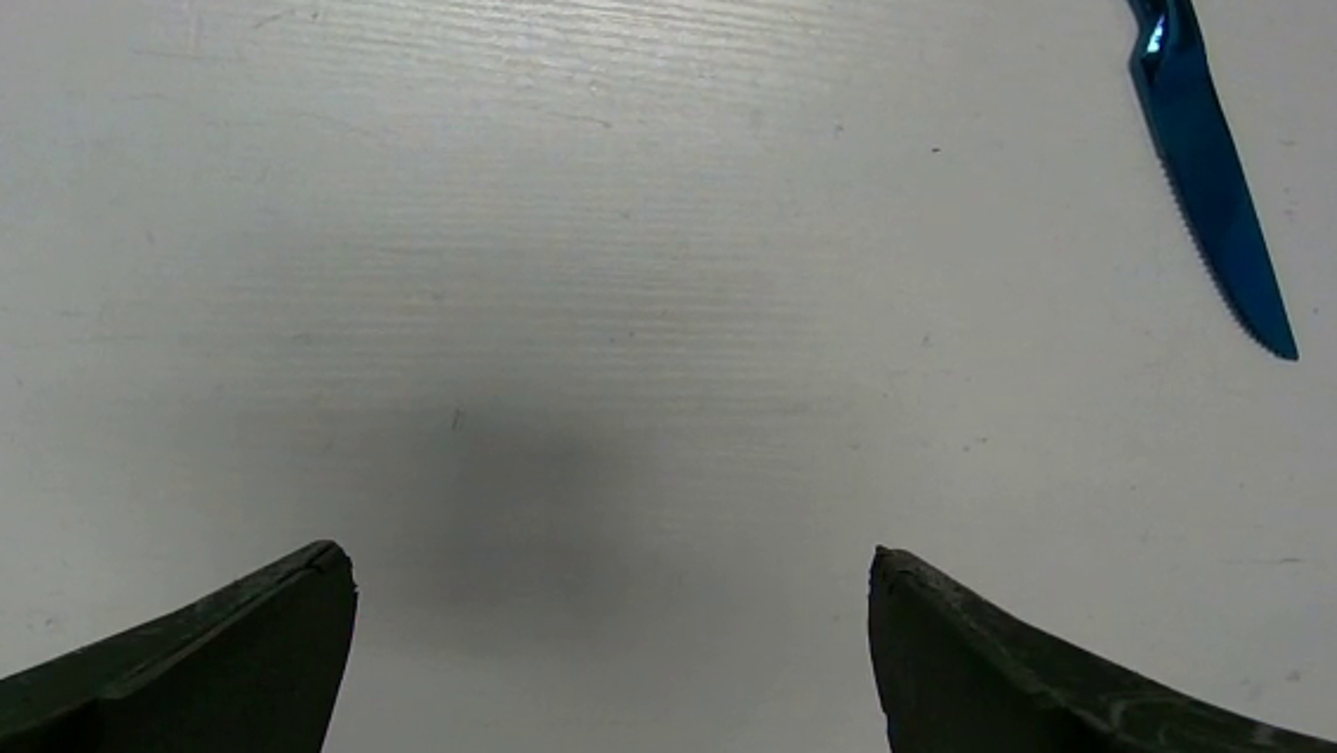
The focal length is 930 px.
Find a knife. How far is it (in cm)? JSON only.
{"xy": [1170, 72], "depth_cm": 26.5}
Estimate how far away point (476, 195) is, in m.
0.258
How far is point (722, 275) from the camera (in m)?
0.274
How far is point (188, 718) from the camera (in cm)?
9.7
